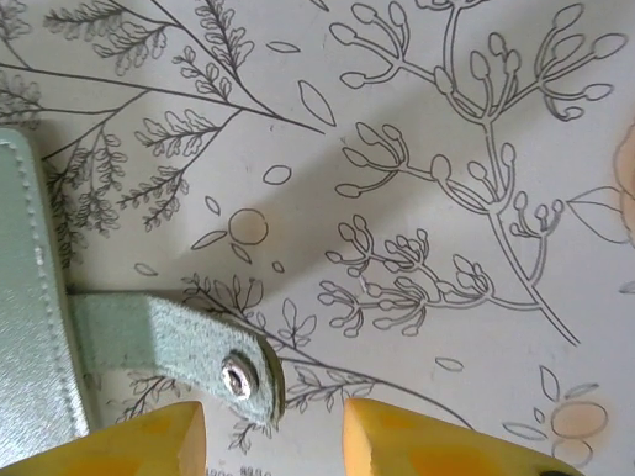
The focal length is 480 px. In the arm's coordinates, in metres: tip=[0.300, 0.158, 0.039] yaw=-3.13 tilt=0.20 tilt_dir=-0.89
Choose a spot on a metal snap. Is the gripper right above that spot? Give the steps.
Metal snap: at (237, 375)
Where the gripper would land: (277, 410)
Gap right in the picture ≈ -0.008 m
Gap up in the picture ≈ 0.006 m
Picture right, in the arm's axes = (cos(yaw), sin(yaw)) = (cos(-3.13), sin(-3.13)) = (-1.000, -0.012)
Picture up, in the arm's axes = (-sin(yaw), cos(yaw)) = (0.012, -1.000)
Move = gap right · picture right + gap up · picture up = -0.008 · (-1.000, -0.012) + 0.006 · (0.012, -1.000) = (0.008, -0.006) m
New position = tip + move = (0.300, 0.158) + (0.008, -0.006) = (0.308, 0.152) m
Length of the move = √(0.008² + (-0.006)²) = 0.010 m
Lined up (within 0.02 m)? 0.010 < 0.02, so yes
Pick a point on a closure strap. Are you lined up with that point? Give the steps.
Closure strap: at (167, 349)
Where the gripper would land: (277, 410)
Gap right in the picture ≈ -0.029 m
Gap up in the picture ≈ 0.002 m
Picture right, in the arm's axes = (cos(yaw), sin(yaw)) = (cos(-3.13), sin(-3.13)) = (-1.000, -0.012)
Picture up, in the arm's axes = (-sin(yaw), cos(yaw)) = (0.012, -1.000)
Move = gap right · picture right + gap up · picture up = -0.029 · (-1.000, -0.012) + 0.002 · (0.012, -1.000) = (0.029, -0.002) m
New position = tip + move = (0.300, 0.158) + (0.029, -0.002) = (0.329, 0.156) m
Length of the move = √(0.029² + (-0.002)²) = 0.029 m
Lined up (within 0.02 m)? 0.029 ≥ 0.02, so no
